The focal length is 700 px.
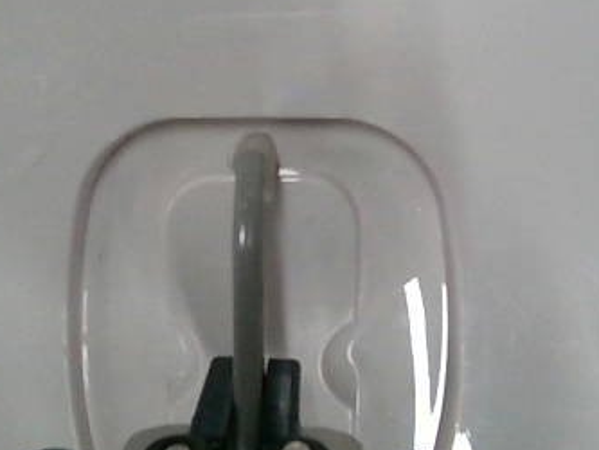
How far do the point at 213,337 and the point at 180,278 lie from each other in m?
0.02

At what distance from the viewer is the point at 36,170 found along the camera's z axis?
0.17 m

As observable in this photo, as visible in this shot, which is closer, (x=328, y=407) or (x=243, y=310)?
(x=243, y=310)

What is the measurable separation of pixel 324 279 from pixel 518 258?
0.151 feet

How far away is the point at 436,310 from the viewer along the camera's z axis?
0.557ft

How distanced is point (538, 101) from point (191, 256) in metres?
0.09

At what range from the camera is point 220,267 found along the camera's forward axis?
0.558ft

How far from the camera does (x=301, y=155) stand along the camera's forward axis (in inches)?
6.44

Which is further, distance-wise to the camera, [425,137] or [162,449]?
[425,137]

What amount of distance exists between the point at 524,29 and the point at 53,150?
113 mm

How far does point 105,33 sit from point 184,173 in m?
0.04

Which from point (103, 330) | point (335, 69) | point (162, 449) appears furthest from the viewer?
point (103, 330)

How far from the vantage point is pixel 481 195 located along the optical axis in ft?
0.53

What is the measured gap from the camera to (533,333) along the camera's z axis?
0.17 metres

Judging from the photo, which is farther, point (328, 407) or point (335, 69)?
point (328, 407)

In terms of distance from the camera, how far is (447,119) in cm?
15.7

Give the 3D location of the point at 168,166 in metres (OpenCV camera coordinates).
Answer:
(-0.031, -0.014, 0.166)

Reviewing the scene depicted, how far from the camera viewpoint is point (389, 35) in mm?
153

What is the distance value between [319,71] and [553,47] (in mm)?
52

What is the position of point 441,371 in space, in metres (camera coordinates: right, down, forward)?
(0.034, 0.035, 0.173)

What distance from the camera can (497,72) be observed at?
0.15 meters

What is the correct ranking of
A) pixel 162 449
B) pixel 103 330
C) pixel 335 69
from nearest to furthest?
pixel 162 449
pixel 335 69
pixel 103 330

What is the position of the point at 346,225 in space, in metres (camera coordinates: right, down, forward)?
(0.011, 0.000, 0.167)
